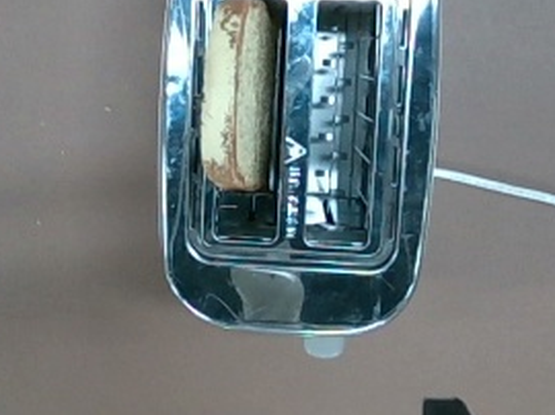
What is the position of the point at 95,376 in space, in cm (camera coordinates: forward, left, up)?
(66.4, 15.0, -13.8)

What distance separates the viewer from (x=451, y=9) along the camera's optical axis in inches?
23.66

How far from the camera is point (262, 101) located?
44.9 cm

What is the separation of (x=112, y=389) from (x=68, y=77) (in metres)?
0.258

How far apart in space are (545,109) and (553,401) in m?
0.234

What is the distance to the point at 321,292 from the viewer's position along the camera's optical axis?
45.9 cm

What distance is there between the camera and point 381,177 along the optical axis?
45.3cm

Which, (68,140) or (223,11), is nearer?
(223,11)

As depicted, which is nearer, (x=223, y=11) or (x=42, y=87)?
(x=223, y=11)

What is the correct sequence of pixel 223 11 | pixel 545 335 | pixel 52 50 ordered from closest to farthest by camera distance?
pixel 223 11
pixel 52 50
pixel 545 335

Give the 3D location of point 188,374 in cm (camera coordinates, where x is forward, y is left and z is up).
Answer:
(66.2, 7.4, -13.5)

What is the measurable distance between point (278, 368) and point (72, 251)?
0.191 m

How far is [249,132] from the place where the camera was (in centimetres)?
44.4

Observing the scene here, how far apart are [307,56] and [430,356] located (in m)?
0.317

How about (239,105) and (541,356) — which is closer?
(239,105)

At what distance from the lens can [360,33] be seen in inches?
18.11

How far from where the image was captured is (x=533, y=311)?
25.48 inches

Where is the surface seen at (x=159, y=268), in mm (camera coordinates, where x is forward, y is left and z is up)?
(645, 96, -48)

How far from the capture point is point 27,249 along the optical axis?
25.34 inches

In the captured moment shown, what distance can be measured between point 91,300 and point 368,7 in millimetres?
347

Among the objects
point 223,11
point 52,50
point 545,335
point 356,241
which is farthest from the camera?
point 545,335

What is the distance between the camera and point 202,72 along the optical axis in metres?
0.436

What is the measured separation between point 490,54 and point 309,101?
0.228 meters
